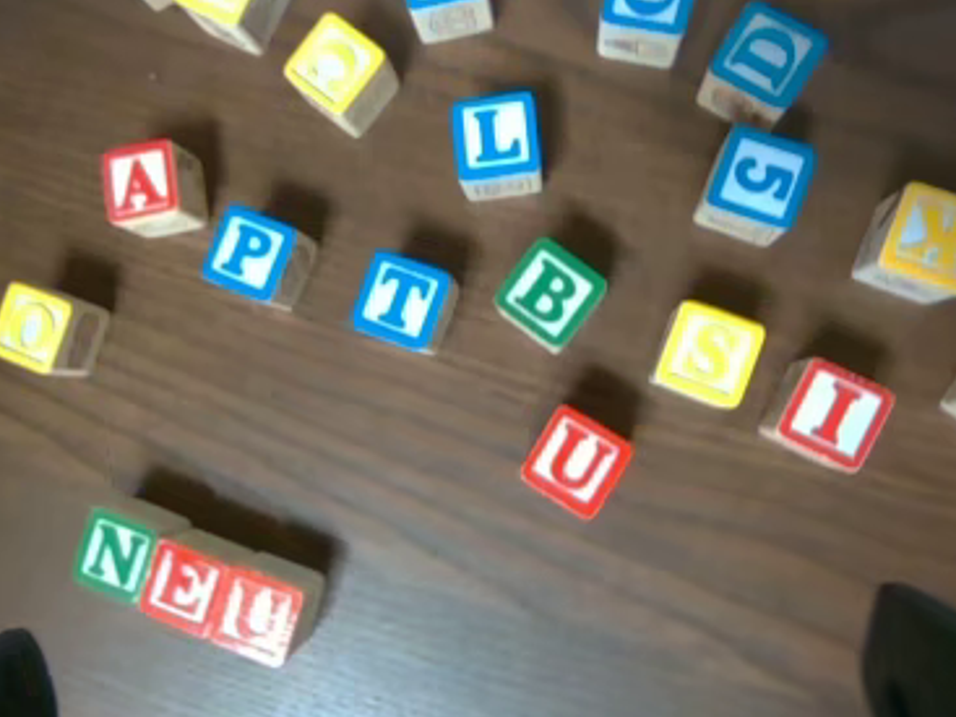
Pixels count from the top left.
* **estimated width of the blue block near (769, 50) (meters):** 0.03
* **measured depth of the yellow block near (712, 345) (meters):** 0.29
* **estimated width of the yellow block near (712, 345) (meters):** 0.03
